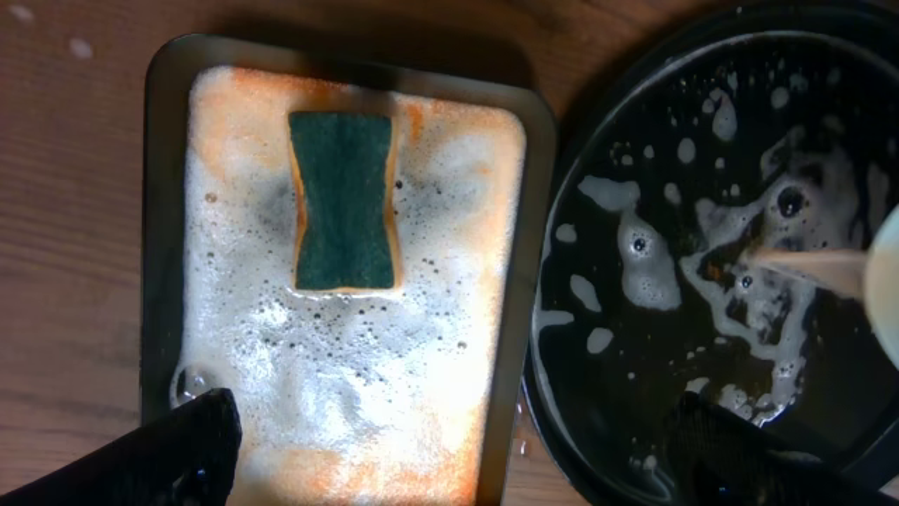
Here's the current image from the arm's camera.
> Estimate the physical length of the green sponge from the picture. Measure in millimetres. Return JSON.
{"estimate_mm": 86}
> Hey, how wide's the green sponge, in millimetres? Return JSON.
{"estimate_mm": 45}
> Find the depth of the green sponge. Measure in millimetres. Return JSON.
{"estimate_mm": 215}
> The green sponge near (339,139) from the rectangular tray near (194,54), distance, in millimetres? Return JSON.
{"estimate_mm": 76}
